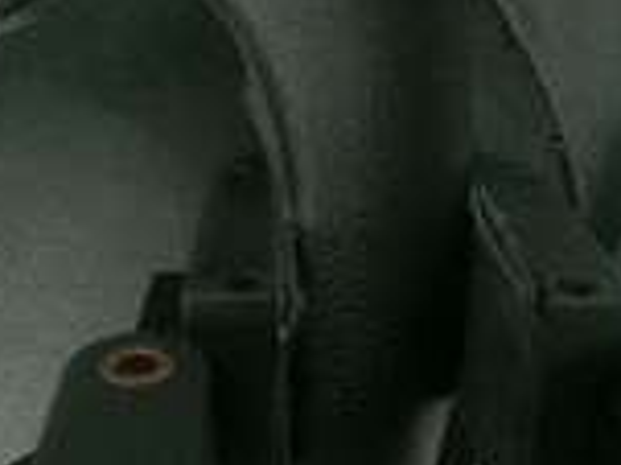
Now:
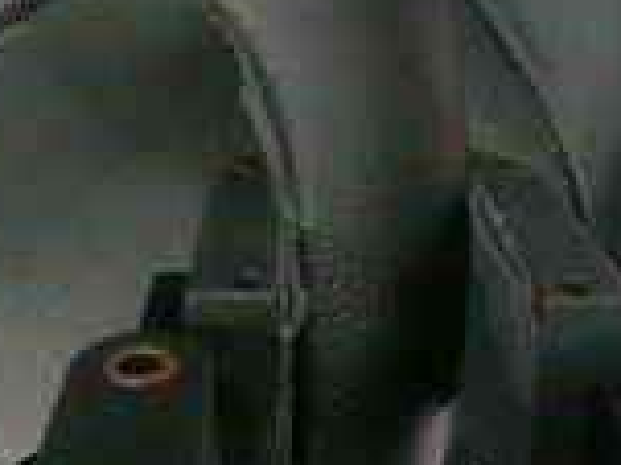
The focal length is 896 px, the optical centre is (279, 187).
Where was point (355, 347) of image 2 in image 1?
moved
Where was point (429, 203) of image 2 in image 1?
moved
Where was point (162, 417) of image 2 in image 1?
on the gripper
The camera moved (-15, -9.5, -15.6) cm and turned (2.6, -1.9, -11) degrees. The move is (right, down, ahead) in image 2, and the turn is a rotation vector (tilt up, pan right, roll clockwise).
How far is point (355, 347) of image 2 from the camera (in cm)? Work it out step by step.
In image 1: it moved, so can't triangulate
Depth ≈ 9.4 cm
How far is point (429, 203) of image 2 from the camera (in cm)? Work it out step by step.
In image 1: it moved, so can't triangulate
Depth ≈ 9.6 cm
